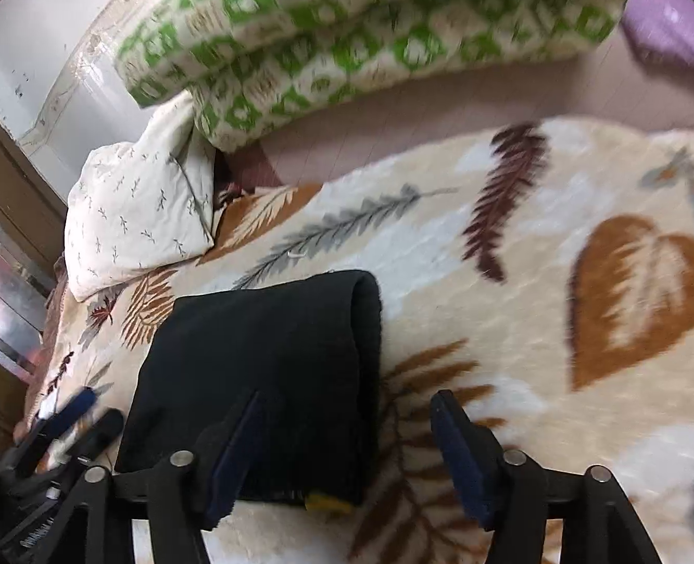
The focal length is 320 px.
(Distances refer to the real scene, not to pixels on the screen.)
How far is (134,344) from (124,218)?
176 millimetres

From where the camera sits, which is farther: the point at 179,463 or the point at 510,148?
the point at 510,148

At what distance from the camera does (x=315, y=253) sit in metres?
0.291

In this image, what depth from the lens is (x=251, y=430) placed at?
3.67 inches

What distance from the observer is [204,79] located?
0.303 m

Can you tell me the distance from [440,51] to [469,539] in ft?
1.137

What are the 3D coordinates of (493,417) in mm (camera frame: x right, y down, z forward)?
(76, 68, 142)

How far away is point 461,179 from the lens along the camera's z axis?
0.934ft

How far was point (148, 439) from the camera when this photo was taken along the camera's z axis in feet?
0.564

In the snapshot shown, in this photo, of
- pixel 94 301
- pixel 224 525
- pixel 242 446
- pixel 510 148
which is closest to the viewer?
pixel 242 446

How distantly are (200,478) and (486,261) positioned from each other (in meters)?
0.207

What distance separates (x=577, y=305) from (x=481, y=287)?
6.5 centimetres

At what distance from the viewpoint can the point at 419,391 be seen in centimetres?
16.9

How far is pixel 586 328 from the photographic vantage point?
14.6 cm

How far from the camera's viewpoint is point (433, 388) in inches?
6.59

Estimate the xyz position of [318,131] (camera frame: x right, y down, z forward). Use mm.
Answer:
(-34, -183, 358)

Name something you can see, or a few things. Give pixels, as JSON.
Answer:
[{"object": "small yellow tag", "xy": [323, 500]}]
